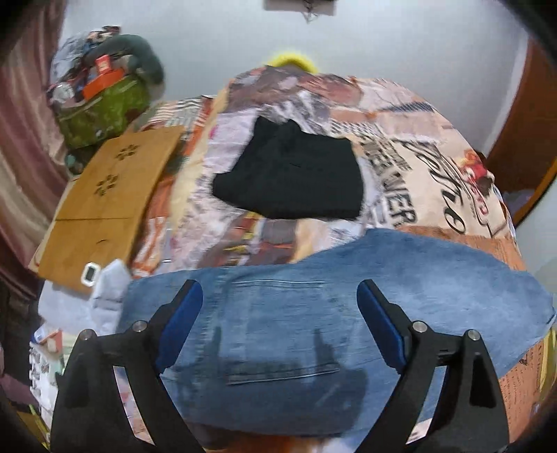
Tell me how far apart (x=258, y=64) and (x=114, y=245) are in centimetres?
130.3

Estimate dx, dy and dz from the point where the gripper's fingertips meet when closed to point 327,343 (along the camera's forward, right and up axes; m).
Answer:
(0.047, 0.046, -0.078)

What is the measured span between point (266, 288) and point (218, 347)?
85mm

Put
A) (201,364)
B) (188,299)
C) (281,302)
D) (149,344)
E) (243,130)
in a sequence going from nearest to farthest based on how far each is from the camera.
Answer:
(149,344) < (188,299) < (201,364) < (281,302) < (243,130)

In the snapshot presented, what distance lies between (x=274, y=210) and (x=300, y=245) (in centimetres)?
7.3

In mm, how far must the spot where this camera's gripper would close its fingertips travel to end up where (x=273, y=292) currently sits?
105

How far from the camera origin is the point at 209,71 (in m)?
1.070

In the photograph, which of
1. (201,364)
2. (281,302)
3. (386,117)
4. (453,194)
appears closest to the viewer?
(201,364)

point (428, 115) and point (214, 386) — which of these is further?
point (428, 115)

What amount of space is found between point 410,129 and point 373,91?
0.177 metres

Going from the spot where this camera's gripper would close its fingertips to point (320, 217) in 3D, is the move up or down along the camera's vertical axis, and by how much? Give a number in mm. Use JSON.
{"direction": "up", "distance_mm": 48}

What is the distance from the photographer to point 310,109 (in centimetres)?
50.4

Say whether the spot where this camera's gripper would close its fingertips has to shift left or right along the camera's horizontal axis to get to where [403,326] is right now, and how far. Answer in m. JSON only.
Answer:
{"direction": "right", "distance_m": 0.050}

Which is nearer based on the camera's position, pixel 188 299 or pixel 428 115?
pixel 188 299

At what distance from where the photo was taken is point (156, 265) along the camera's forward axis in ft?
1.160

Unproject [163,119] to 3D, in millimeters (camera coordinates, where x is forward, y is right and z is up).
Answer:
(633, -426, 388)

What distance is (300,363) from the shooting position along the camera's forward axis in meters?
0.166

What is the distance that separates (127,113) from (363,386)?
1184 millimetres

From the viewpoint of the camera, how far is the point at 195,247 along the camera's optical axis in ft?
0.908

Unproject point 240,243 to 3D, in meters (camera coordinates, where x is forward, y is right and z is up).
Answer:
(0.292, -0.054, -0.025)

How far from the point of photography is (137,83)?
935mm

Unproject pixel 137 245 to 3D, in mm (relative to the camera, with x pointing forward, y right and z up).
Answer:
(348, -275, -39)

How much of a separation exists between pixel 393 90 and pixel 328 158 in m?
0.410

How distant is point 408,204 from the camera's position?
0.971ft

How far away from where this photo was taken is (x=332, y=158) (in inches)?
16.25

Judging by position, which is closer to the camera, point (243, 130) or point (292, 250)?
point (292, 250)

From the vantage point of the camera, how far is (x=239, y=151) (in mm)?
410
